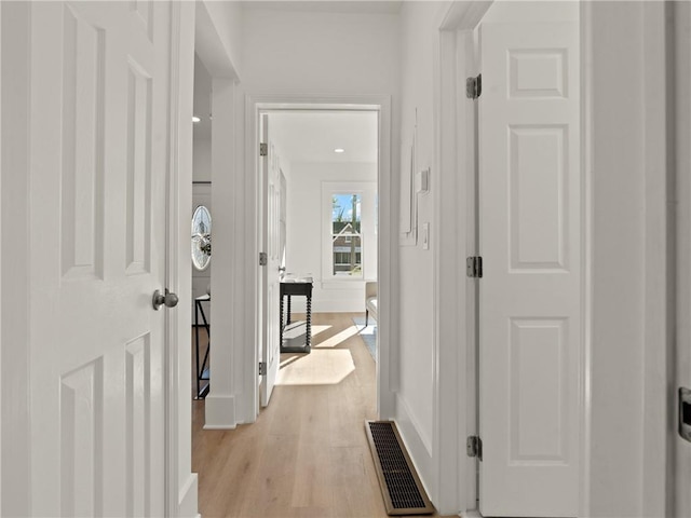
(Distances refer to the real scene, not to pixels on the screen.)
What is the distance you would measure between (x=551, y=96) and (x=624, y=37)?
1.33 m

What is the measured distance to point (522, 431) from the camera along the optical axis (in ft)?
5.97

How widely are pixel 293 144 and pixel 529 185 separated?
5.09 meters

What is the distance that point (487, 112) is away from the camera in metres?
1.81

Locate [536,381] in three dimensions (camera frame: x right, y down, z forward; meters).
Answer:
(0.78, 0.50, 1.82)

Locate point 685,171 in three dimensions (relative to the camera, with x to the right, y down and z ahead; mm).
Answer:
(425, -110, 558)

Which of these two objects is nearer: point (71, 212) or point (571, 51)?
point (71, 212)

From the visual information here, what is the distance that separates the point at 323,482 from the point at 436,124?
1731mm

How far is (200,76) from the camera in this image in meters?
3.96

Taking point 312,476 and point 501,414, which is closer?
point 501,414

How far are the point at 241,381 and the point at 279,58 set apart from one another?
81.5 inches

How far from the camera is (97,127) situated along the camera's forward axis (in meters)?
1.07

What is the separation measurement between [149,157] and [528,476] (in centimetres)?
187

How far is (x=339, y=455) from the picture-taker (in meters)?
2.41

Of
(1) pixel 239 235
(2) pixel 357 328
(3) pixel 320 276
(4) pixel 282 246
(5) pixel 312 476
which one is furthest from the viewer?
(3) pixel 320 276

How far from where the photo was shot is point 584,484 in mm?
698

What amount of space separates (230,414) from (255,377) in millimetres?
267

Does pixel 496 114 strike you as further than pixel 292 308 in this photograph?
No

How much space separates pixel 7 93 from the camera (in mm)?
757

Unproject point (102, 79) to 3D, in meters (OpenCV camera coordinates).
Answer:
(-0.59, -0.44, 1.08)

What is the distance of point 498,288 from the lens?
71.6 inches

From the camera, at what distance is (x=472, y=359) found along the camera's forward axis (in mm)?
1883

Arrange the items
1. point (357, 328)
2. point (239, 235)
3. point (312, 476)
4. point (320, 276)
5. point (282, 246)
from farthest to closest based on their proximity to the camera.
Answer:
point (320, 276) → point (357, 328) → point (282, 246) → point (239, 235) → point (312, 476)
